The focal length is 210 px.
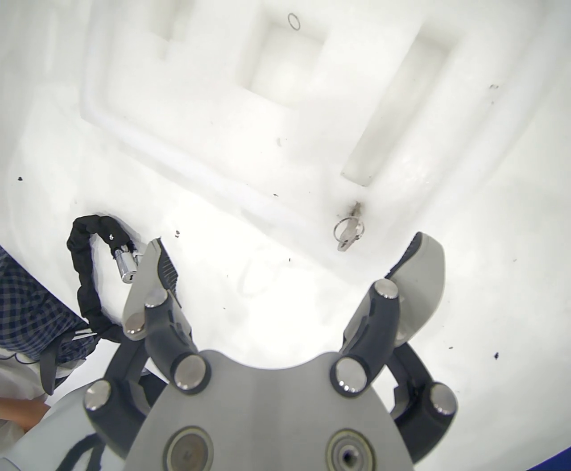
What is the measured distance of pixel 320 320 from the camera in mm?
230

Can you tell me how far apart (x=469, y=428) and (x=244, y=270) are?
1.065 feet

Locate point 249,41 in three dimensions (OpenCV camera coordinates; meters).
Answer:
(-0.020, -0.130, 0.142)

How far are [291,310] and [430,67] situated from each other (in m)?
0.237

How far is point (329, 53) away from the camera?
5.21 inches

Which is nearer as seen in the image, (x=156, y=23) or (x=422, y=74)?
(x=422, y=74)

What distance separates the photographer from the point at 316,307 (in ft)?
0.742

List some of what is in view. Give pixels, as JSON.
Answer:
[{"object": "small metal key", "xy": [348, 229]}]

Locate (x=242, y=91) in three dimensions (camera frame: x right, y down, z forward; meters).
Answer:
(-0.026, -0.099, 0.153)

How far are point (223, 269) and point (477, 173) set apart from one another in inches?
9.49

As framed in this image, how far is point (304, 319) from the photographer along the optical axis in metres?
0.235

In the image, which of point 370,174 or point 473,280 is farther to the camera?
point 473,280

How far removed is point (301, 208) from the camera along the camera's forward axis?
0.174 m

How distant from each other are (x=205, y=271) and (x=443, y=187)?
24.5 centimetres

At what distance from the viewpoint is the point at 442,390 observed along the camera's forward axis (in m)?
0.064

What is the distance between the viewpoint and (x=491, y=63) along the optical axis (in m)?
0.107

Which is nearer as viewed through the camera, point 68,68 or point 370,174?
point 370,174

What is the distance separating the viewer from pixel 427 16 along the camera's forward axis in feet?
0.362
